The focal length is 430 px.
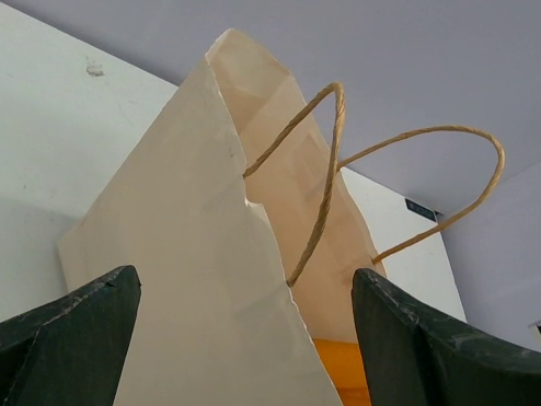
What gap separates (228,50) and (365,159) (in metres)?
0.633

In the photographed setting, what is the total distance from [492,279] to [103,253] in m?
0.854

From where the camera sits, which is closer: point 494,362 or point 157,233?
point 494,362

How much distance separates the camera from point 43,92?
0.573 m

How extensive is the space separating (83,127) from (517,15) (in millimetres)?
661

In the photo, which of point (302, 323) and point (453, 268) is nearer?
point (302, 323)

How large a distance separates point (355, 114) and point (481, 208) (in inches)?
17.20

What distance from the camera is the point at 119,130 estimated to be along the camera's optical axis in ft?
2.025

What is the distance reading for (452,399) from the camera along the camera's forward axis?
0.071 metres

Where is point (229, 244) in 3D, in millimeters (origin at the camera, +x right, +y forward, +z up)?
(-25, 261, -26)

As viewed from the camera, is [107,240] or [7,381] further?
[107,240]

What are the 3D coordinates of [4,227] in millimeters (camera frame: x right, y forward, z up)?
(-289, 455, -26)

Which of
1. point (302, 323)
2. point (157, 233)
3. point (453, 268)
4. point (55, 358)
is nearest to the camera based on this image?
point (55, 358)

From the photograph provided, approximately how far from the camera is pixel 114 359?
125mm

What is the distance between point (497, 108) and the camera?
2.696 feet

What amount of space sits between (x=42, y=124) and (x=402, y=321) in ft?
1.870

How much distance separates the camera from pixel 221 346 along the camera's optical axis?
26.3cm

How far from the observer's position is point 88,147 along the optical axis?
1.874ft

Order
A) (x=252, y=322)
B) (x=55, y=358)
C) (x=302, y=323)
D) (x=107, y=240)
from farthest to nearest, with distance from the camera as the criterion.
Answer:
(x=107, y=240) > (x=252, y=322) > (x=302, y=323) > (x=55, y=358)

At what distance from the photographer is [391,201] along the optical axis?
38.20 inches

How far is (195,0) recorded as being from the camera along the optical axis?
63.5 centimetres

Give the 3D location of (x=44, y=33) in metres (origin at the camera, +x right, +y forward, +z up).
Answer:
(-0.329, 0.627, 0.247)

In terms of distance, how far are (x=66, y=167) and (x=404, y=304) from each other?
0.524 m
